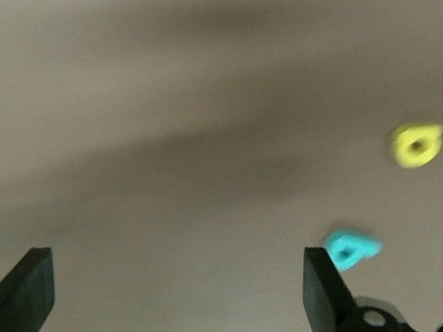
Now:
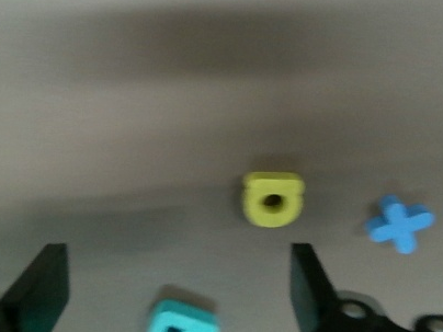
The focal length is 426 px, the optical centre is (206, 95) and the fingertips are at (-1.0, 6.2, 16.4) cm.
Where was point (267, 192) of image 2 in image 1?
[414, 140]
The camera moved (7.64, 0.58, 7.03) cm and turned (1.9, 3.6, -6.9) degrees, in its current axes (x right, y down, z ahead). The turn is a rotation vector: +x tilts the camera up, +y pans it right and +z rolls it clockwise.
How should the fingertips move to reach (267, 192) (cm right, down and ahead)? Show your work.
Same point in image 1: (414, 140)
Lens distortion: small
Without the rotation = (414, 140) rotated by (-1.9, -3.6, 6.9) degrees = (375, 175)
Shift in x = 375 - 267 = 108 px
Pixels from centre = 375 - 206 = 169 px
Depth = (focal length · move right - pixels from centre · move ahead) / shift = (426 · 7.64 - 169 · 7.03) / 108 = (3254.64 - 1188.07) / 108 = 2066.57 / 108 = 19.1 cm
Right of the camera = (x - centre x) · depth / focal length = (267 - 206) · 19.1 / 426 = 2.7 cm
Down from the camera = (y - centre y) · depth / focal length = (192 - 95) · 19.1 / 426 = 4.3 cm
From the fingertips = (right, down, depth) - fingertips = (2.7, 4.3, 19.1) - (-1.0, 6.2, 16.4) = (3.7, -1.9, 2.7) cm
Would closing now pinch that exact spot? no
